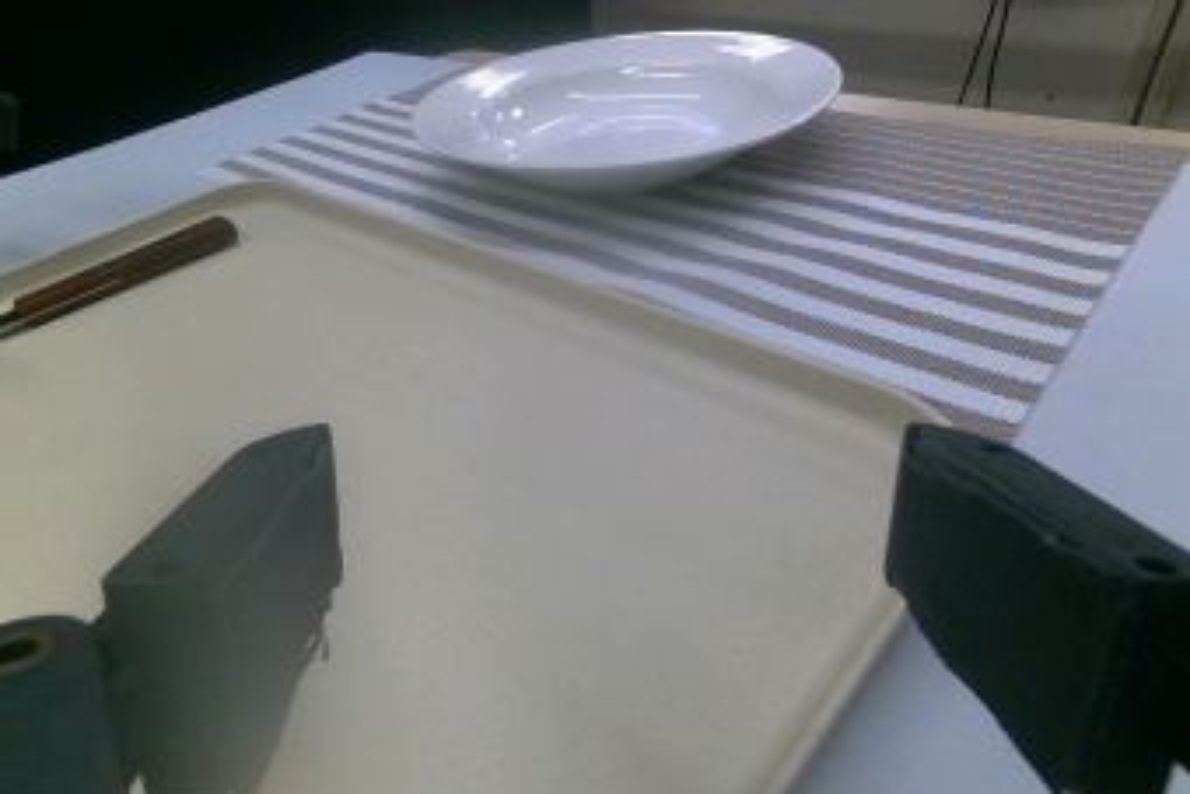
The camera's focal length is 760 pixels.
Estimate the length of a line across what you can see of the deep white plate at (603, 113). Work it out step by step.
True size: about 19.4 cm
Edge pixels: (414, 132), (836, 94)
Size in pixels = sqrt((836 - 414)^2 + (132 - 94)^2) = 424 px
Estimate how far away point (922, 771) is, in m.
0.143
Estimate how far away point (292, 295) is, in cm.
31.4
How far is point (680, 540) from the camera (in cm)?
18.9
